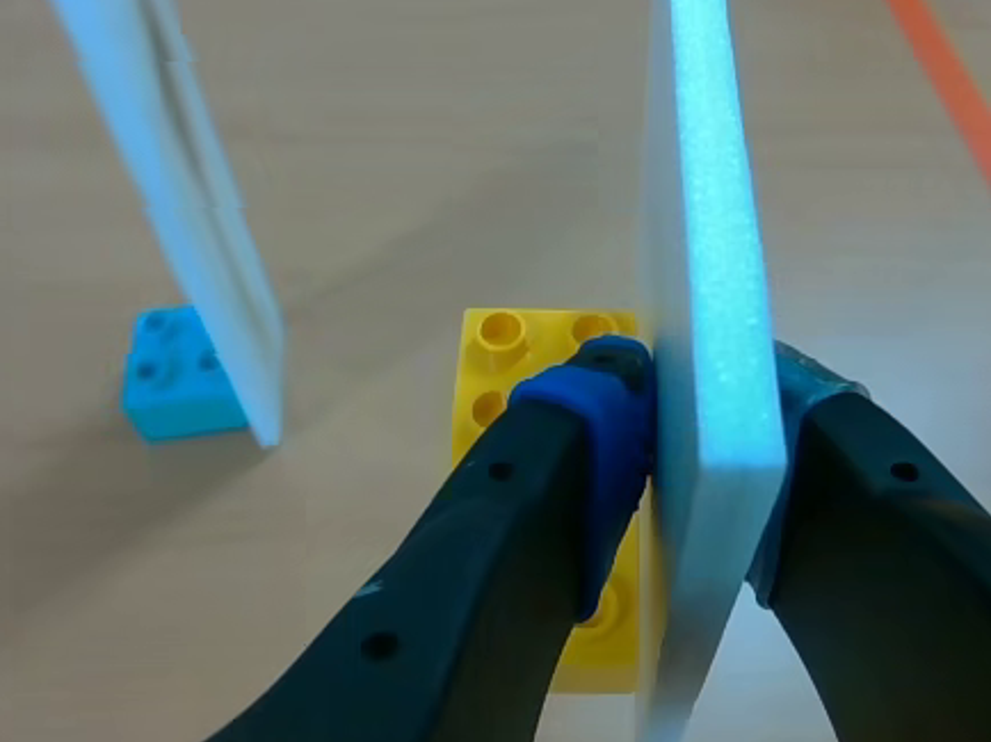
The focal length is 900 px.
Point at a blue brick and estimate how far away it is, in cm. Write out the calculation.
Position in the image: (176, 375)
Edges: (167, 306), (188, 437)
Apparent span = √((188 − 167)² + (437 − 306)²) = 133 px
True span ≈ 3.8 cm
Distance from the camera = focal length × true span ÷ apparent span = 900 × 3.8 ÷ 133 = 25.7 cm
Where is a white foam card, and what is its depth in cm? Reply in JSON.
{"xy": [704, 202], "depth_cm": 8.8}
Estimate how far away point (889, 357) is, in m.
0.29
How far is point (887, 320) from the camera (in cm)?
29.9
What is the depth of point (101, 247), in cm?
28.9
